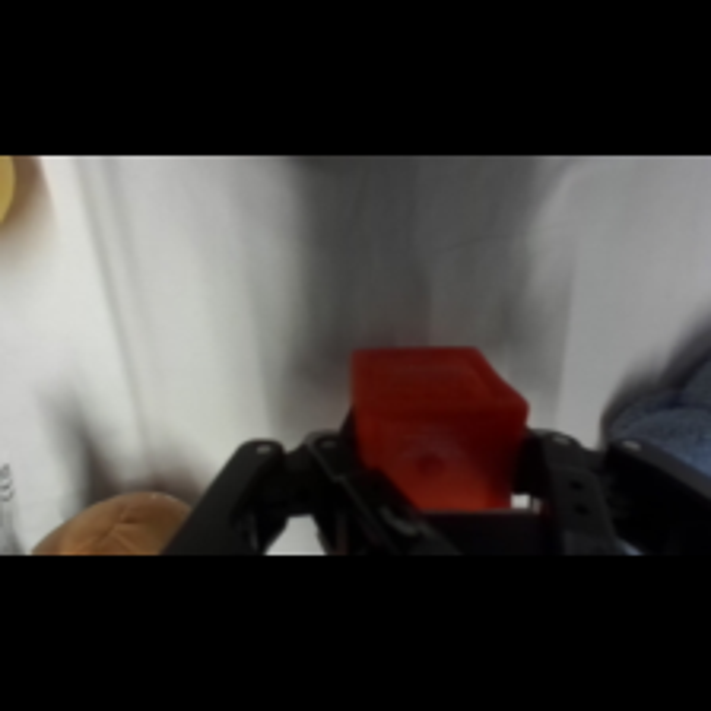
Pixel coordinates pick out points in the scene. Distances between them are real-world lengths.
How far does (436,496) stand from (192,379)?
0.456 ft

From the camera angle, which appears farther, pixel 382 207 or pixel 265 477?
pixel 382 207

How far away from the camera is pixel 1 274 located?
0.184 meters

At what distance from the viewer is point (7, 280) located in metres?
0.185

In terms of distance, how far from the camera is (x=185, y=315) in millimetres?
190

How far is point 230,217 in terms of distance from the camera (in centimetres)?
17.5

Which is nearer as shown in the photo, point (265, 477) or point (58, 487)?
point (265, 477)

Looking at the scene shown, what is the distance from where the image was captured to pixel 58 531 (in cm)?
17.1

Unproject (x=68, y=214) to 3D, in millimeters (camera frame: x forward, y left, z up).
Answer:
(175, 132, 67)

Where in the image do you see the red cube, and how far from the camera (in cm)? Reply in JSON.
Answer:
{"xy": [433, 423], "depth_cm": 11.8}

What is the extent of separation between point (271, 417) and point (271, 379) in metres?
0.022

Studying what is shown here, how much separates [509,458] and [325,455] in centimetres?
6.0

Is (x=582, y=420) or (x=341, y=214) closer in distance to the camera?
(x=341, y=214)

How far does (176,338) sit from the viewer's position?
193mm

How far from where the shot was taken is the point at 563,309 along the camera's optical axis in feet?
0.613

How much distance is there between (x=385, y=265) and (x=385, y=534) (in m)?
0.132

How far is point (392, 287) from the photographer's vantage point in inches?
7.26

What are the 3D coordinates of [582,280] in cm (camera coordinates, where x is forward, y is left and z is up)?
(18.3, -10.7, 3.8)
